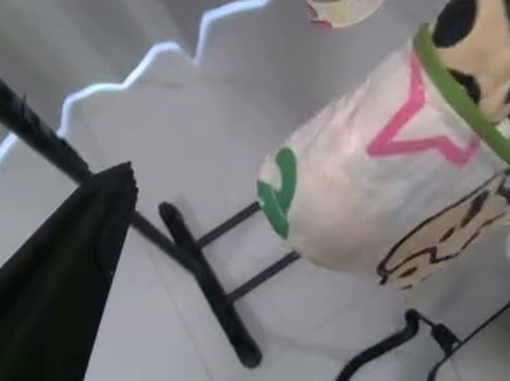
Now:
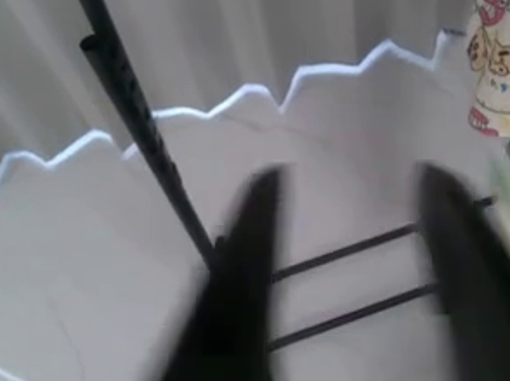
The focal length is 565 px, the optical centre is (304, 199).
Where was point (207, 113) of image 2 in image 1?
[122, 84]
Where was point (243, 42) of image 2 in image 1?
[136, 2]
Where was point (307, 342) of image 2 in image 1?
[264, 287]
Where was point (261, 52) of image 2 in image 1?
[157, 9]
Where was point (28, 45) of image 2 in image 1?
out of view
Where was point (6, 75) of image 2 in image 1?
out of view
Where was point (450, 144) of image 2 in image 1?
[369, 54]
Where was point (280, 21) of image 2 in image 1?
out of view
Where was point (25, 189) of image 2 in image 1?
out of view
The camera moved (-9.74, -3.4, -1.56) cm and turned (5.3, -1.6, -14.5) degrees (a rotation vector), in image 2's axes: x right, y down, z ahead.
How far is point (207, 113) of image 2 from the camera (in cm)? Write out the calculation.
Match in image 1: (122, 84)
Lens distortion: small
Without the rotation = (122, 84) rotated by (-5.3, 1.6, 14.5) degrees = (169, 99)
Shift in x = 169 - 207 = -38 px
Pixels from centre = 169 - 304 = -135 px
Depth = (focal length * move right - pixels from centre * move ahead) / shift = (565 * (-9.74) - (-135) * (-1.56)) / (-38) = (-5503.1 - 210.6) / (-38) = -5713.7 / (-38) = 150.4 cm
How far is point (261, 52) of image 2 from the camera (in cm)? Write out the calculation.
Match in image 1: (157, 9)
Lens distortion: small
Without the rotation = (157, 9) rotated by (-5.3, 1.6, 14.5) degrees = (221, 39)
Shift in x = 221 - 261 = -40 px
Pixels from centre = 221 - 304 = -83 px
Depth = (focal length * move right - pixels from centre * move ahead) / shift = (565 * (-9.74) - (-83) * (-1.56)) / (-40) = (-5503.1 - 129.48) / (-40) = -5632.58 / (-40) = 140.8 cm
